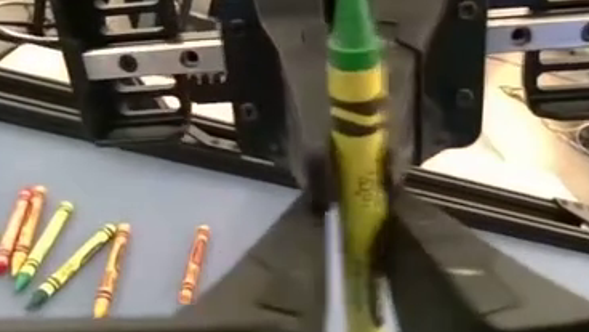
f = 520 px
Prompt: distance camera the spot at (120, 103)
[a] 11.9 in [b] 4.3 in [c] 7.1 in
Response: c

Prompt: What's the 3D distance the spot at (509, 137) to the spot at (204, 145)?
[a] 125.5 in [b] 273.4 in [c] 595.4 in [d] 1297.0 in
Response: a

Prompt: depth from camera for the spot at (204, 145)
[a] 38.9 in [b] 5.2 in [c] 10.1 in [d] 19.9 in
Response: d

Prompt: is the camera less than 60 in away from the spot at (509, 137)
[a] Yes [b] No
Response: b

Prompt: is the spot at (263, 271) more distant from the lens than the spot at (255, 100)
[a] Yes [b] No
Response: b

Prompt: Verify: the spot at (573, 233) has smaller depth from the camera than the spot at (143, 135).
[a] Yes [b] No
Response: b

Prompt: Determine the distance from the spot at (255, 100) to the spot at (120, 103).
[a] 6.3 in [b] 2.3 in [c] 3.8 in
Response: b

